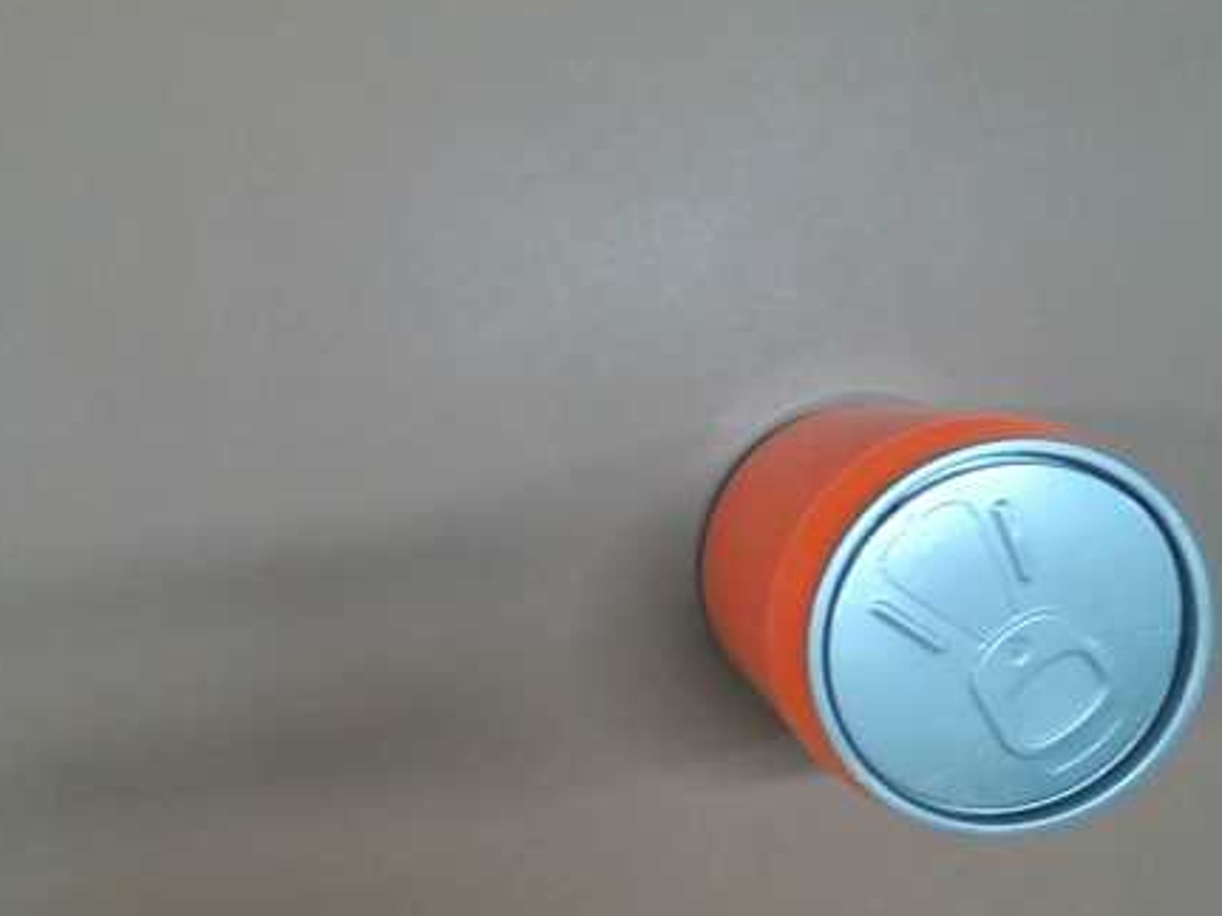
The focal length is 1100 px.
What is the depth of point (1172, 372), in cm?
61.1
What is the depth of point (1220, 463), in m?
0.622
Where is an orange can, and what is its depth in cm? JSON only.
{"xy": [962, 602], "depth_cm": 43.4}
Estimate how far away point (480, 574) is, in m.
0.636
